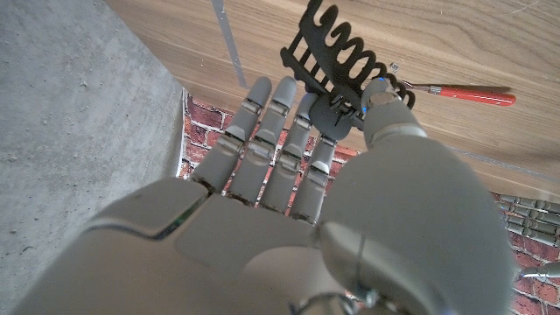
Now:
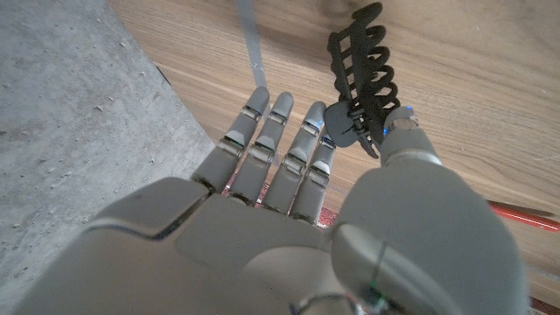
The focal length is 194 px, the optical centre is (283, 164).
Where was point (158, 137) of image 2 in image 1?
[83, 51]
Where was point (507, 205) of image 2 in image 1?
[472, 86]
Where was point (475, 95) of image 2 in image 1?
out of view
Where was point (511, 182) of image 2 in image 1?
[482, 54]
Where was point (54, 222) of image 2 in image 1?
out of view
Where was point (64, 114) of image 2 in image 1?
out of view
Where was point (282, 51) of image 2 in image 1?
out of view
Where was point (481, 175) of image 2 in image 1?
[455, 50]
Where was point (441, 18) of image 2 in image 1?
out of view
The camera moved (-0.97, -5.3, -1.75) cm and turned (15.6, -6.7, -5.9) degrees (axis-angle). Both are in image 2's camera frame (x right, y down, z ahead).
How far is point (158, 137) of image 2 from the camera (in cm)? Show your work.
Match in image 1: (83, 51)
Lens distortion: small, but non-square pixels can throw off triangulation
Estimated depth ≈ 41.3 cm
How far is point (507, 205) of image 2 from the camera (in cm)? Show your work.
Match in image 1: (472, 86)
Lens distortion: small, but non-square pixels can throw off triangulation
Estimated depth ≈ 27.6 cm
